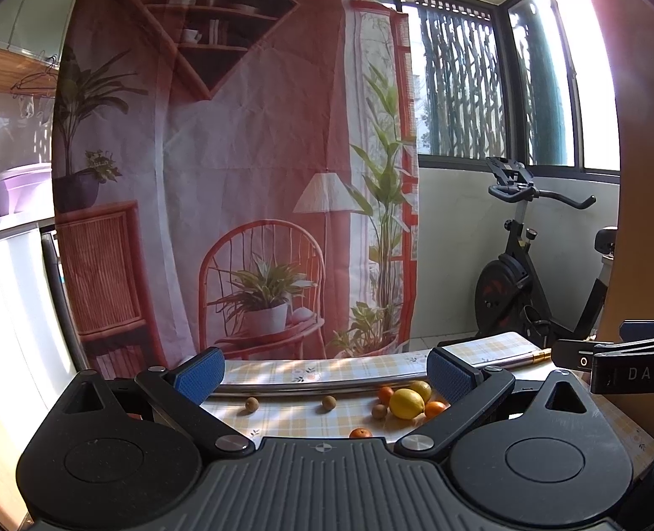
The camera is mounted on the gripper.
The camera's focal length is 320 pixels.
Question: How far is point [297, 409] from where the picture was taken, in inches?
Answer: Around 21.8 in.

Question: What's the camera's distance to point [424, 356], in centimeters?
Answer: Around 72.6 cm.

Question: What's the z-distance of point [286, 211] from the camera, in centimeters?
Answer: Around 87.8 cm.

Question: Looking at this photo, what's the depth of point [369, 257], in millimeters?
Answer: Around 1129 mm.

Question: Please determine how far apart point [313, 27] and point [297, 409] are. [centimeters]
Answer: Around 105.6 cm.

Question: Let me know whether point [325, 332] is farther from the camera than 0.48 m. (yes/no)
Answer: Yes.

